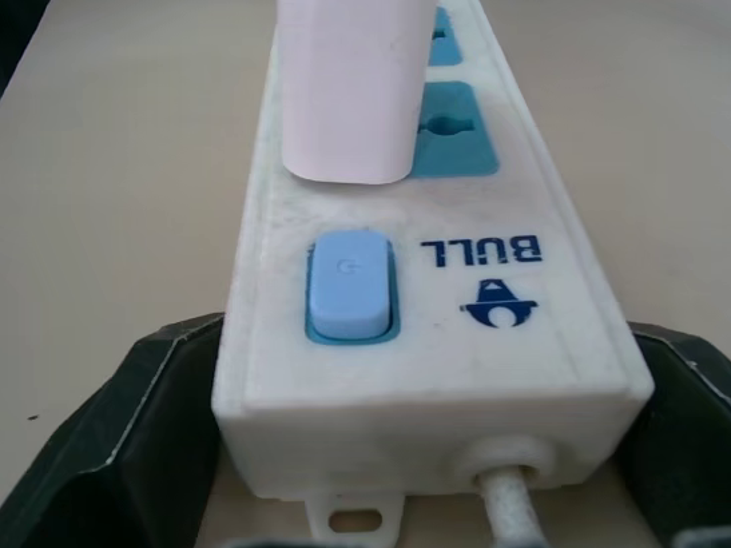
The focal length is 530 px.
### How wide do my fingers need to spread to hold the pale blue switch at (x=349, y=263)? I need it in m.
Approximately 0.011 m

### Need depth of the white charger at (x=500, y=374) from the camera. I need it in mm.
Approximately 65 mm

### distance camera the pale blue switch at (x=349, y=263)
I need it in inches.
Approximately 2.9 in

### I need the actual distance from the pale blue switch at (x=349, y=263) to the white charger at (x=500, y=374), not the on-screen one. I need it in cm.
Approximately 2.5 cm

